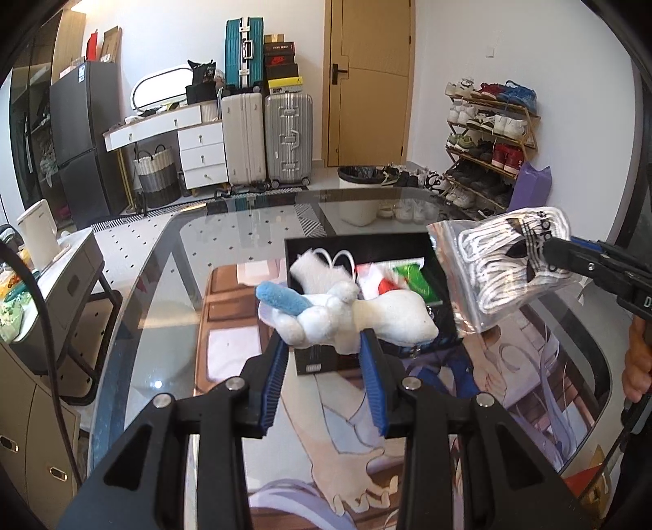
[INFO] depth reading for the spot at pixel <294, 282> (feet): 0.7
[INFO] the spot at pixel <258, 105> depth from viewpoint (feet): 4.7
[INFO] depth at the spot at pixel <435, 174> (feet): 6.2
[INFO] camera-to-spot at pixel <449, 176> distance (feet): 5.4
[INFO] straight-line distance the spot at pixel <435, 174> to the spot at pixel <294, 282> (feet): 6.9
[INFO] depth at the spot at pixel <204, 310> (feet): 0.9
